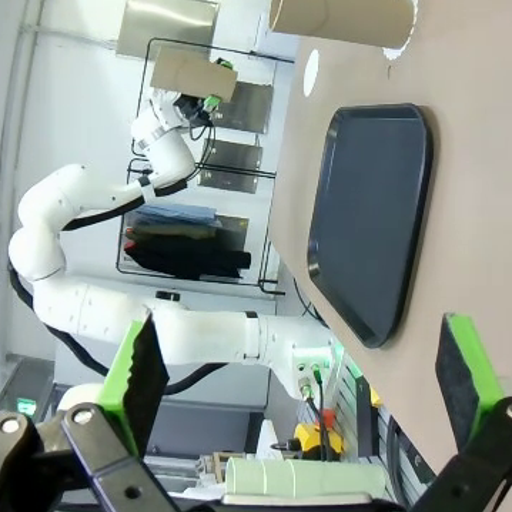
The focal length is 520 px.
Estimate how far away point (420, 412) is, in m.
0.433
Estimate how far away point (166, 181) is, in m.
1.150
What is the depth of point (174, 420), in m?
4.566
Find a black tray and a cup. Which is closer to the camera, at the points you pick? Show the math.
Black tray: pixel (377, 163), depth ~ 60.9 cm
Cup: pixel (317, 3), depth ~ 53.8 cm
Depths: 53.8 < 60.9
Closer to the camera: cup
